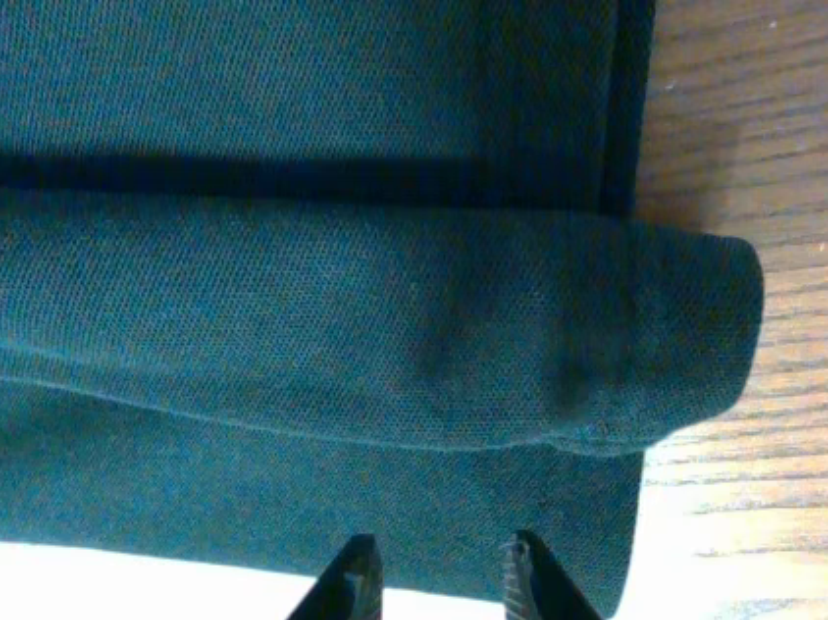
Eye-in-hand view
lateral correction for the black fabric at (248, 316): left
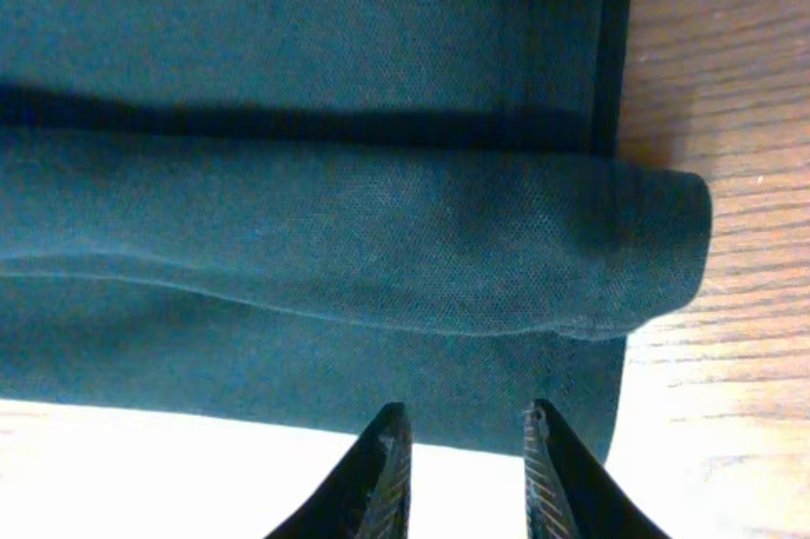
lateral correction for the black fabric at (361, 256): left
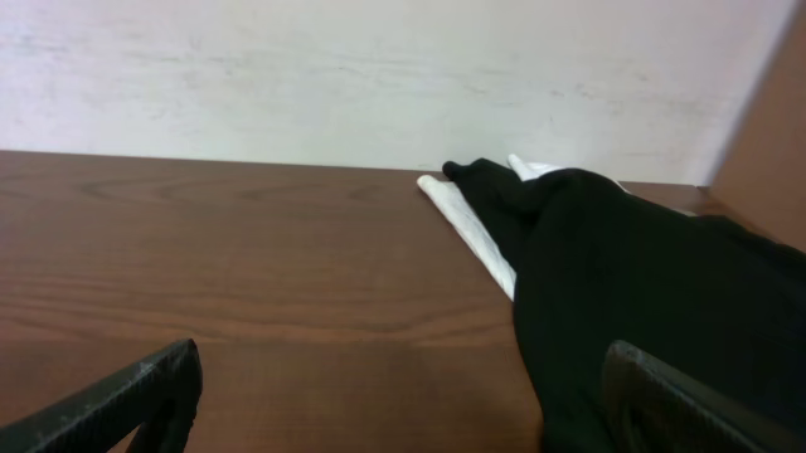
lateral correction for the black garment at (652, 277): right
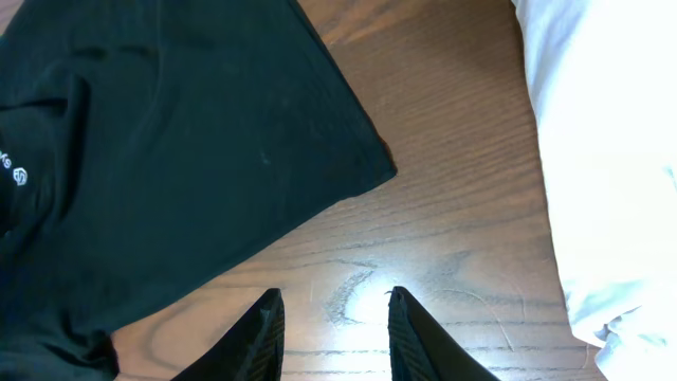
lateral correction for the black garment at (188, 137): left
